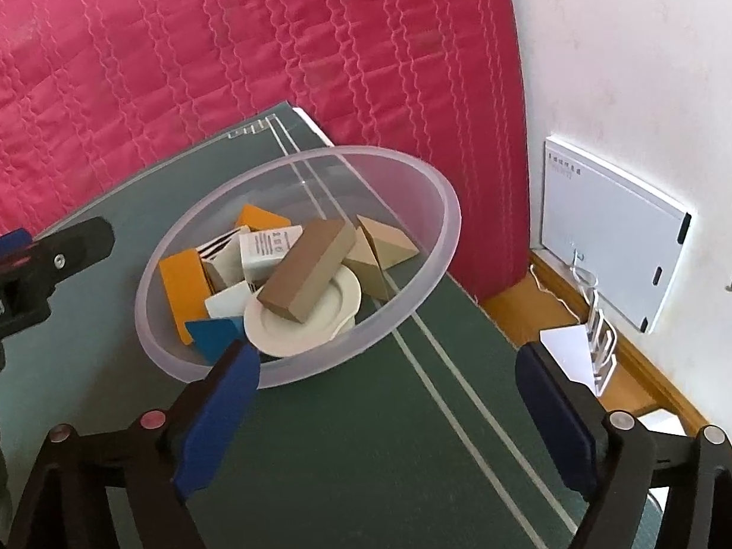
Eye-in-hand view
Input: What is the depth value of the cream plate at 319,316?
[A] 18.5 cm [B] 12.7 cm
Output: A
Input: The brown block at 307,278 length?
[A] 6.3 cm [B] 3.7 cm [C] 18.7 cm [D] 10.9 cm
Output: A
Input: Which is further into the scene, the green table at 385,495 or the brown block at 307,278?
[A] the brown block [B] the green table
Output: A
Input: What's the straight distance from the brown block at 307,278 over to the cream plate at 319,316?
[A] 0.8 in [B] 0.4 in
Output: A
